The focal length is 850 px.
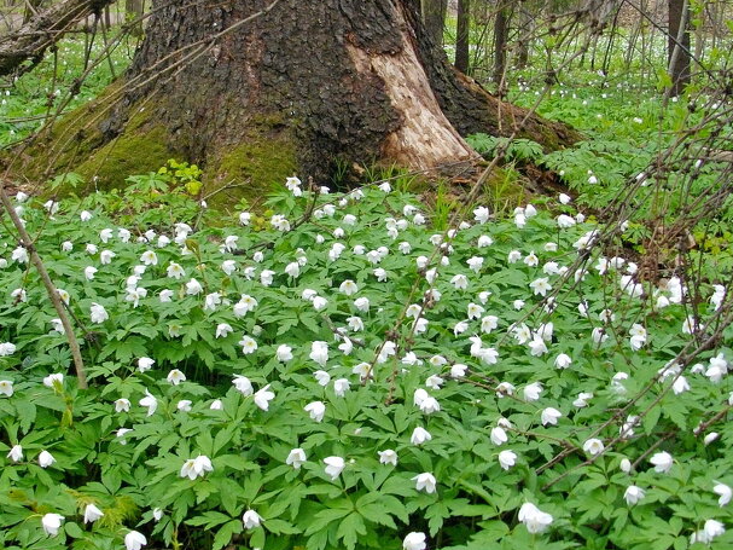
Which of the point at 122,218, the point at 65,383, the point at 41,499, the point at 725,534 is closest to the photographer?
the point at 725,534

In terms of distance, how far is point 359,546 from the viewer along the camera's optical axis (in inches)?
103

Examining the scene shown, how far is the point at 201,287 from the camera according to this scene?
12.1 feet

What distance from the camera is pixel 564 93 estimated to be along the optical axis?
1029 centimetres

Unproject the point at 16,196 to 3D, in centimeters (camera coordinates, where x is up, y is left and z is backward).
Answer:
(48, 216, -509)

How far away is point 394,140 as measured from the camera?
212 inches

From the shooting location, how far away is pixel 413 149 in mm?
5410

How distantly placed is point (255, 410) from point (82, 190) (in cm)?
290

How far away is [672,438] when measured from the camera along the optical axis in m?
2.79

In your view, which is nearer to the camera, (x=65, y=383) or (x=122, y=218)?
(x=65, y=383)

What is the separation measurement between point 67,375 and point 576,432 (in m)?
1.96

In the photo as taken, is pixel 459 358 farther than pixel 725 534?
Yes

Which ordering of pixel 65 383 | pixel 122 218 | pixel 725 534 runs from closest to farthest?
1. pixel 725 534
2. pixel 65 383
3. pixel 122 218

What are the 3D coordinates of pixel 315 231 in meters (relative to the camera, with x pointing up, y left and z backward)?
(0.23, 0.27, -4.40)

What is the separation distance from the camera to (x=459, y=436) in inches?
110

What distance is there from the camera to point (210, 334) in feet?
11.1

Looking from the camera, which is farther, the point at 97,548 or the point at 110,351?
the point at 110,351

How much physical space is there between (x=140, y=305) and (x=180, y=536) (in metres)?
1.05

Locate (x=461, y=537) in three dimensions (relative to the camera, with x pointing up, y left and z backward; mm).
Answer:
(-804, -291, -2715)

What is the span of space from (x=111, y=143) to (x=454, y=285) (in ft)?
9.46

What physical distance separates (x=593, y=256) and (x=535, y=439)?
1.47m

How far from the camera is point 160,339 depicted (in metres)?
3.52

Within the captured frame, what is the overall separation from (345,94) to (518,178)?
1309 mm
